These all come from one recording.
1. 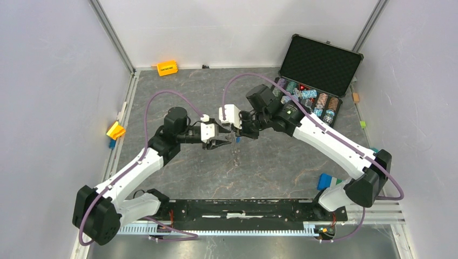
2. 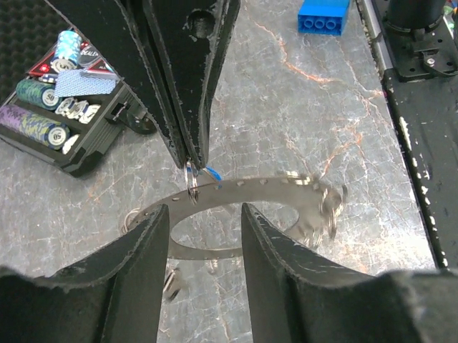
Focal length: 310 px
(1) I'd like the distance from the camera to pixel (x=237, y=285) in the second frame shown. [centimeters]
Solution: 33.2 centimeters
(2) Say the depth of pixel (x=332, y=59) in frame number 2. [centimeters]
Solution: 44.5 centimeters
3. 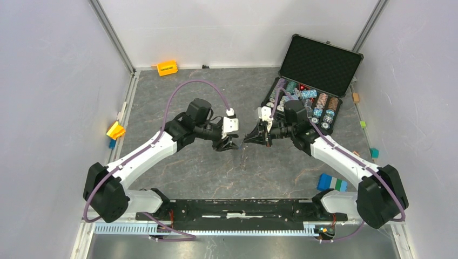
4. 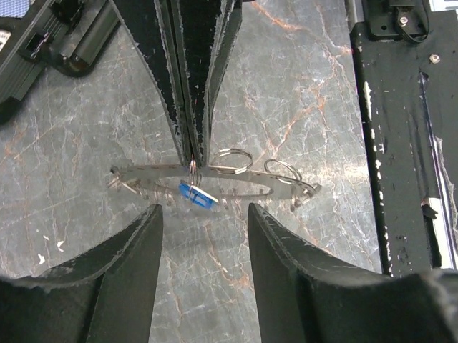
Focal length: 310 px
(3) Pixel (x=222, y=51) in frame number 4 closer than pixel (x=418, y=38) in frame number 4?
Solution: Yes
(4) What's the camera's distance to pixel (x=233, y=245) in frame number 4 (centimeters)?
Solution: 31.8 centimeters
